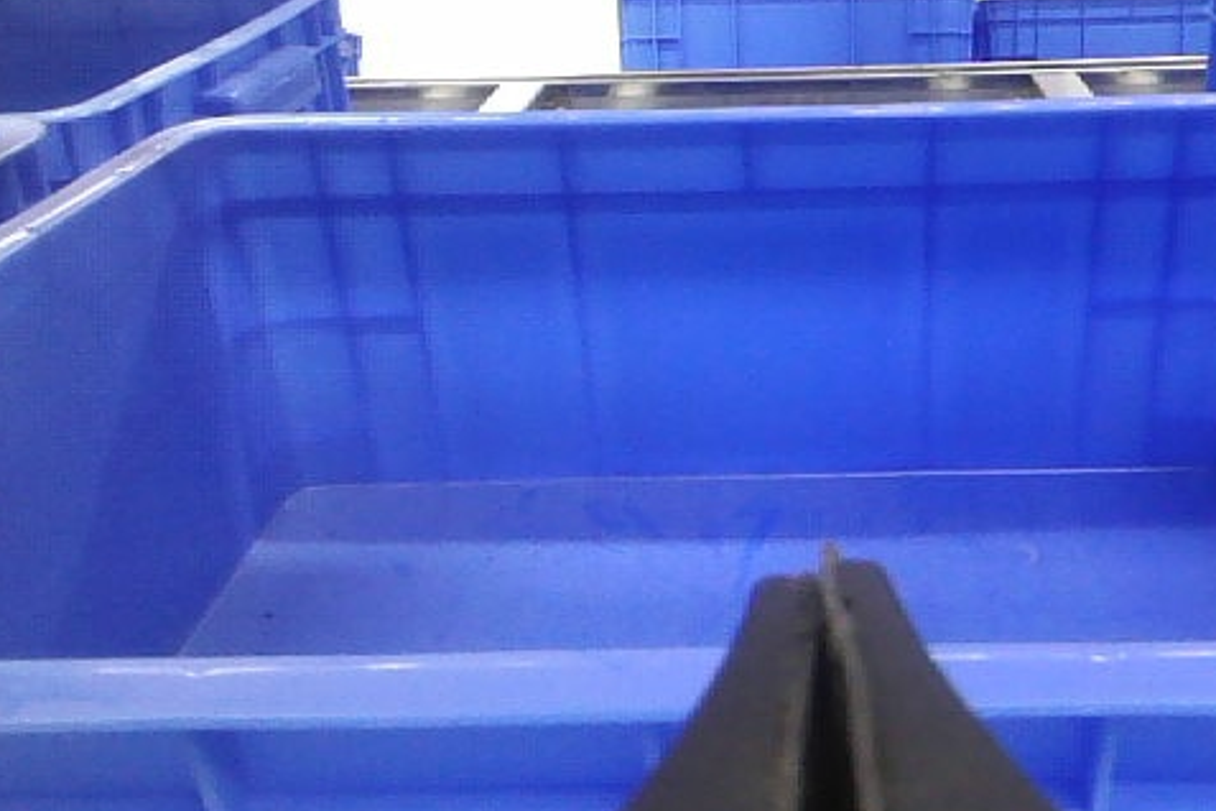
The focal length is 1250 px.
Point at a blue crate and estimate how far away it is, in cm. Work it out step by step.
Position in the image: (865, 11)
Endpoints: (621, 20), (973, 11)
Span in pixels = √((973 - 621)² + (20 - 11)²) = 352 px
Actual span ≈ 41.8 cm
Distance = focal length × actual span / span in pixels = 1250 × 41.8 / 352 = 148.4 cm
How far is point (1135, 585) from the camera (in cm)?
46.4
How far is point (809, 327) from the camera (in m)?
0.51
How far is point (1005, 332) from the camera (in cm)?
50.6
